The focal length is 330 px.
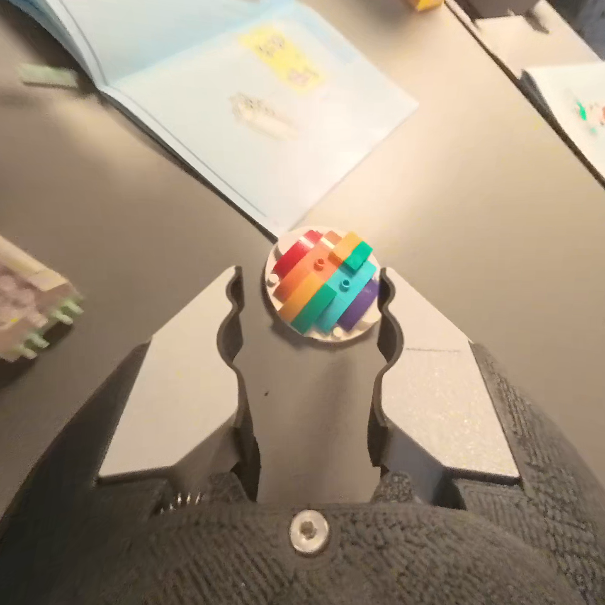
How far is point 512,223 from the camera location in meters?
0.22

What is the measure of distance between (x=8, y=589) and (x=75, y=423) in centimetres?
2.8

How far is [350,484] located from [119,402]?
103 mm

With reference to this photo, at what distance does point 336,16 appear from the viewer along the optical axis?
0.26m

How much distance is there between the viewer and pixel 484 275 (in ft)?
0.66

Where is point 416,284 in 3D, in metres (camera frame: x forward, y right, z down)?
(0.186, 0.065, -0.010)

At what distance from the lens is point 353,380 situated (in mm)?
156

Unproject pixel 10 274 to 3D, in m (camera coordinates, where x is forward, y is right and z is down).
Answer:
(0.120, -0.101, -0.010)

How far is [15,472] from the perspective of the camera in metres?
0.12

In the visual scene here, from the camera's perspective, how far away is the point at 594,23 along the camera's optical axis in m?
1.57

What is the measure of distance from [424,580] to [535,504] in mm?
26

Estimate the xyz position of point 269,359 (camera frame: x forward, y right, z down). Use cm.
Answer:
(15.1, -1.4, 2.6)

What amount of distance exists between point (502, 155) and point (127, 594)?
12.19 inches

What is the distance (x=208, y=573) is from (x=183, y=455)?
0.02 meters

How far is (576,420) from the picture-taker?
0.585 feet

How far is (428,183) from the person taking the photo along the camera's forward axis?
21.8 centimetres

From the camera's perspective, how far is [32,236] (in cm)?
14.5

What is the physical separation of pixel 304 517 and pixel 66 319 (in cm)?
12.2
